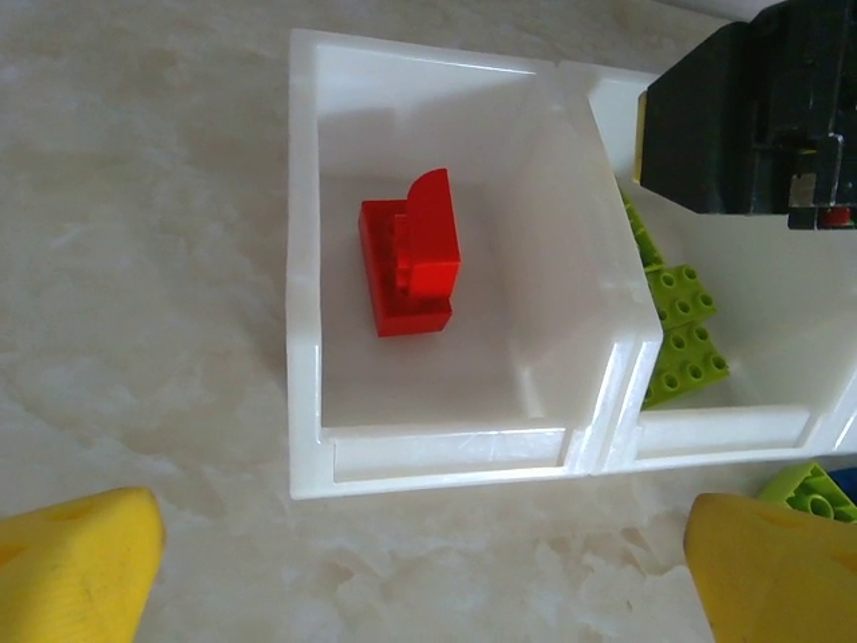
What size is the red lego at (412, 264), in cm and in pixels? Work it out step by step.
Actual span ≈ 6.4 cm
Endpoints: (403, 200), (423, 332)
Span in the image = √((423 − 403)² + (332 − 200)²) = 134 px
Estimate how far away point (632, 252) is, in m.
0.203
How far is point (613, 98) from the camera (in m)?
0.255
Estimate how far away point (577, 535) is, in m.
0.232
